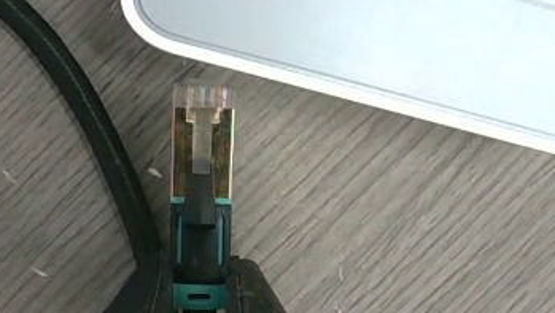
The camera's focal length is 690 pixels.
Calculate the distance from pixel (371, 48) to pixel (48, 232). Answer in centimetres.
Approximately 8.0 centimetres
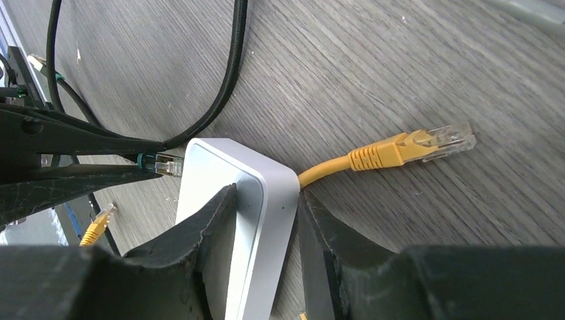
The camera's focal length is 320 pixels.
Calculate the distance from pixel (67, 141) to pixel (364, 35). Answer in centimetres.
Approximately 15.7 centimetres
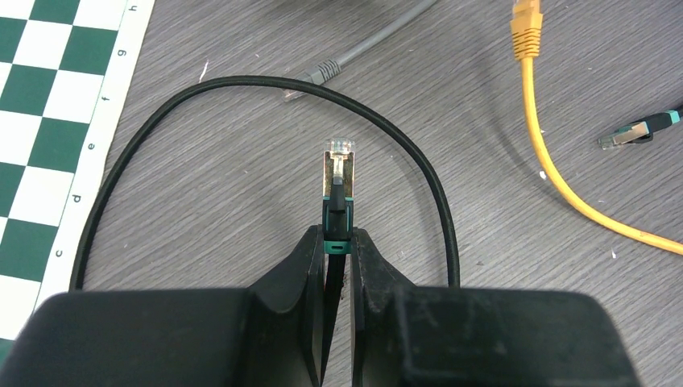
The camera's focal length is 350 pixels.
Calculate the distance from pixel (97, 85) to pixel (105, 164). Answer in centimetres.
Approximately 6.2 centimetres
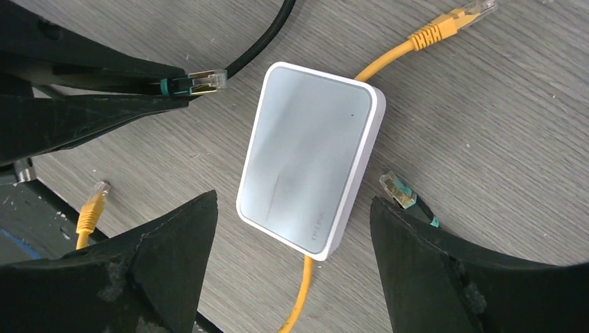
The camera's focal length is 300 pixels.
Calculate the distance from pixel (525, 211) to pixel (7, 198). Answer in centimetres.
Approximately 42.5 centimetres
